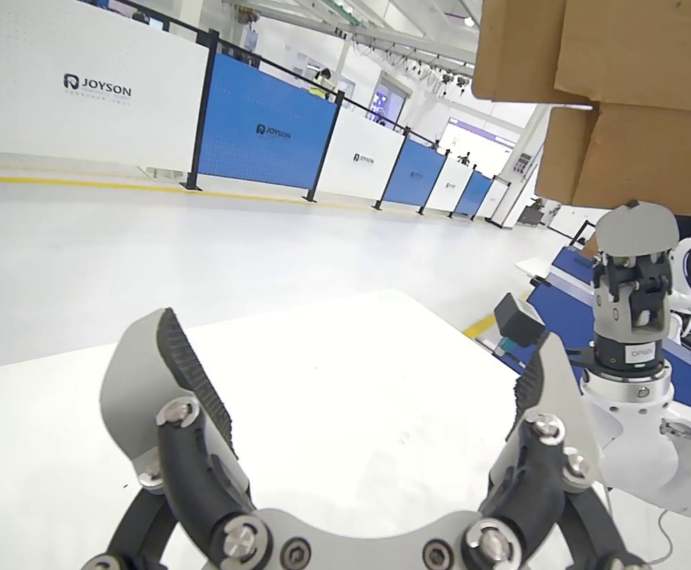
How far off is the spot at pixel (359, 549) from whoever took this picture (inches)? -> 2.1 inches
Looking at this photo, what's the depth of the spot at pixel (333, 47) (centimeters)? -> 607.0 centimeters
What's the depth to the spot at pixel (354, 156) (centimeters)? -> 399.5 centimeters
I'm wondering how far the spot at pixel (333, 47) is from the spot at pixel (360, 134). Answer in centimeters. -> 326.7 centimeters
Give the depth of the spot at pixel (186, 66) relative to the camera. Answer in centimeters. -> 260.6 centimeters
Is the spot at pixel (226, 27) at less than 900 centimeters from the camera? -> yes
